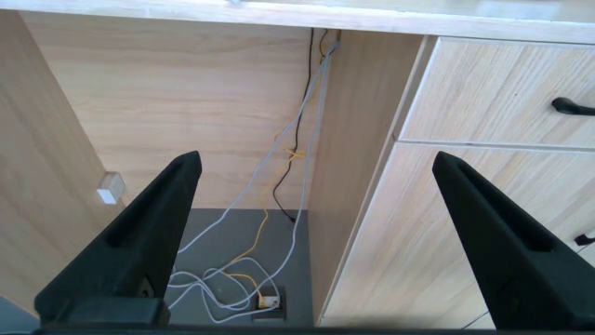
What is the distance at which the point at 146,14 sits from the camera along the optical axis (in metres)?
0.256

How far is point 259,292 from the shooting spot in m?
1.081

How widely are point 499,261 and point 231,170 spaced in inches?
42.56

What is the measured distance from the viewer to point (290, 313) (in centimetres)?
105.8

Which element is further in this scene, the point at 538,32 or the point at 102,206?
the point at 102,206

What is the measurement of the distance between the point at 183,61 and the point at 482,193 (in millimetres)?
874

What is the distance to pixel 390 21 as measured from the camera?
10.67 inches

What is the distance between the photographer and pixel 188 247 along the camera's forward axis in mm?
1178

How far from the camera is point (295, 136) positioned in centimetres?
101.7

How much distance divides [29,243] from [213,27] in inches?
27.82

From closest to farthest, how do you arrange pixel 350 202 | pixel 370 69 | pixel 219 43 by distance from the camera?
pixel 370 69 < pixel 350 202 < pixel 219 43

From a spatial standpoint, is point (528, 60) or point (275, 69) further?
point (275, 69)

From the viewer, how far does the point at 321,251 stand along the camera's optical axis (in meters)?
0.900

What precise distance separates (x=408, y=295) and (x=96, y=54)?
98.0 centimetres

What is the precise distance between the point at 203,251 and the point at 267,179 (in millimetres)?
354

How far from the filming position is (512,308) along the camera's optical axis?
8.8 centimetres

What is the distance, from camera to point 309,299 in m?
1.085

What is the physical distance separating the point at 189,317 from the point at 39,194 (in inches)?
22.18

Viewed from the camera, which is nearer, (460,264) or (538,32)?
(538,32)

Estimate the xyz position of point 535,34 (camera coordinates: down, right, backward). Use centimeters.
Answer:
(-13.0, 21.1, -28.6)

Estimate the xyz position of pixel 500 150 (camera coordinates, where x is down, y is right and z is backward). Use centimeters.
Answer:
(-3.6, 24.8, -39.3)

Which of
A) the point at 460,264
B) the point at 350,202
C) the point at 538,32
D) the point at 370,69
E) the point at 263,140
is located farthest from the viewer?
the point at 263,140

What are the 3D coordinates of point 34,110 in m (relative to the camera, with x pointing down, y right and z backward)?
(-0.175, -0.667, -0.800)
